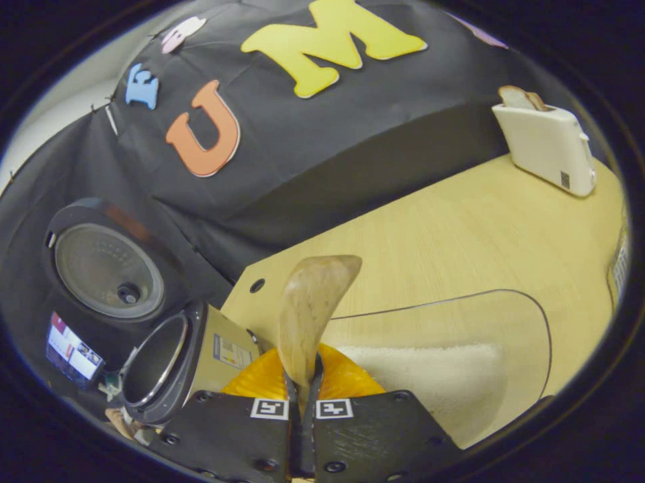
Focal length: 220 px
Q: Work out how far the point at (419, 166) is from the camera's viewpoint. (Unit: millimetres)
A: ~478 mm
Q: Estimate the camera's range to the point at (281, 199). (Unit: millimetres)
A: ~634 mm
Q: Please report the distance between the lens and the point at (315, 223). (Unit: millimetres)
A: ~671 mm
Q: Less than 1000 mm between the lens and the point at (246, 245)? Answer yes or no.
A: yes
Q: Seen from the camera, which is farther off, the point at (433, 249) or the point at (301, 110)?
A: the point at (301, 110)
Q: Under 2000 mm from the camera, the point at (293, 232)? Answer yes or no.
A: yes
